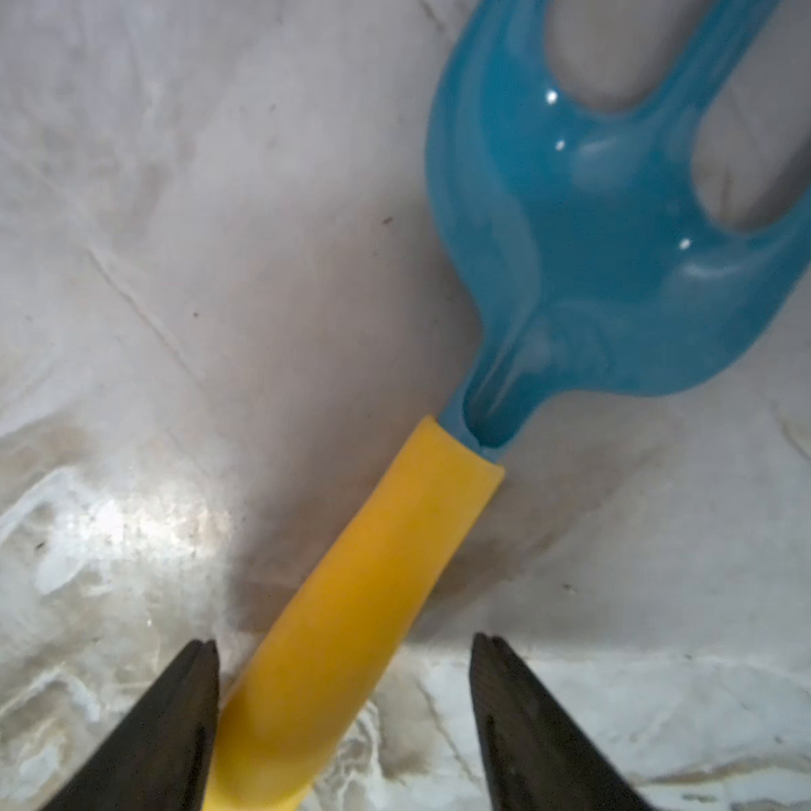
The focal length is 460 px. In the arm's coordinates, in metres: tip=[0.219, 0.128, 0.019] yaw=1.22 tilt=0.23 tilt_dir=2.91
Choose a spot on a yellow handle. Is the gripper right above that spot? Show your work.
Yellow handle: at (362, 584)
Going straight down, the gripper lands at: (350, 662)
Gap right in the picture ≈ 0.002 m
Gap up in the picture ≈ 0.019 m
Picture right, in the arm's axes = (cos(yaw), sin(yaw)) = (cos(1.22), sin(1.22)) = (0.344, 0.939)
Picture up, in the arm's axes = (-sin(yaw), cos(yaw)) = (-0.939, 0.344)
Move = gap right · picture right + gap up · picture up = 0.002 · (0.344, 0.939) + 0.019 · (-0.939, 0.344) = (-0.017, 0.008) m
Goal = tip + move = (0.219, 0.128) + (-0.017, 0.008) = (0.202, 0.136) m
Length of the move = √((-0.017)² + 0.008²) = 0.019 m
Lined up (within 0.02 m)? 0.019 < 0.02, so yes
